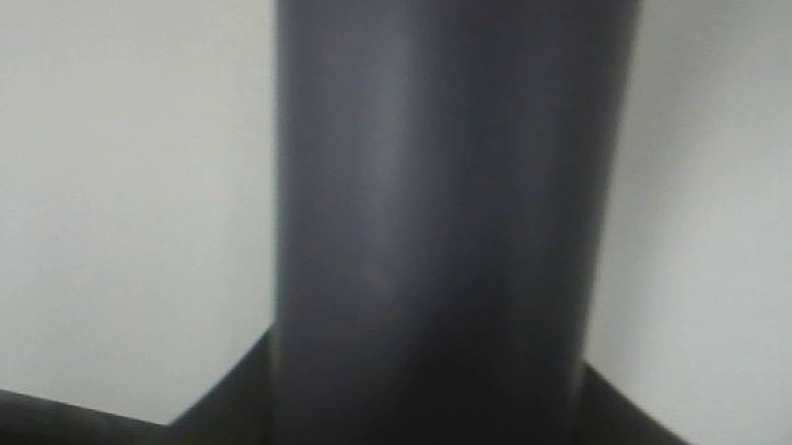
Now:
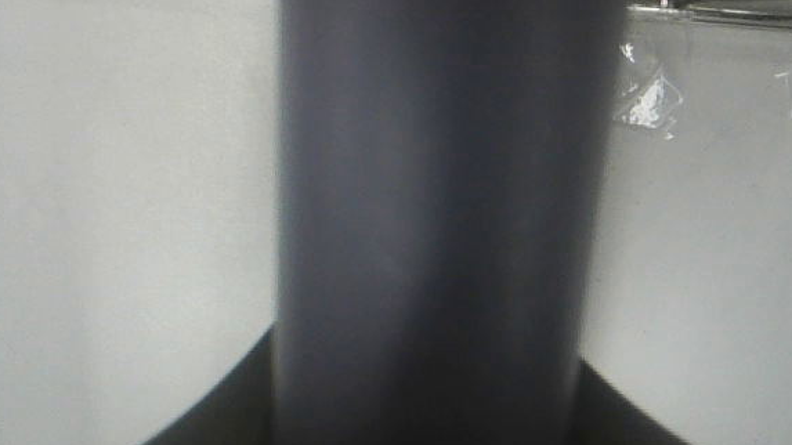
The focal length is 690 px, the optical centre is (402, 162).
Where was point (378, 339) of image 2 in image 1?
moved
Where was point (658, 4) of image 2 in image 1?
out of view
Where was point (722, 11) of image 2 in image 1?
out of view
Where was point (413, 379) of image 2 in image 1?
moved
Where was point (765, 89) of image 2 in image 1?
out of view
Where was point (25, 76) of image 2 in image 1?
out of view
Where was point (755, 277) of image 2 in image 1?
out of view
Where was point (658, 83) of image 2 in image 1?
out of view
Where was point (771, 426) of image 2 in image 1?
out of view
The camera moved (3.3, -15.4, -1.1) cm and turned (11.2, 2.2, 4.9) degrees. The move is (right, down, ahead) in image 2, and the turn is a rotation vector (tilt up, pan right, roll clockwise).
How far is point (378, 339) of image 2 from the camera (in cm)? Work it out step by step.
Same point in image 1: it moved, so can't triangulate
Depth by eye ≈ 7.4 cm
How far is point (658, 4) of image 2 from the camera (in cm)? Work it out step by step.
Same point in image 1: out of view, so can't triangulate
Depth by eye ≈ 15.9 cm
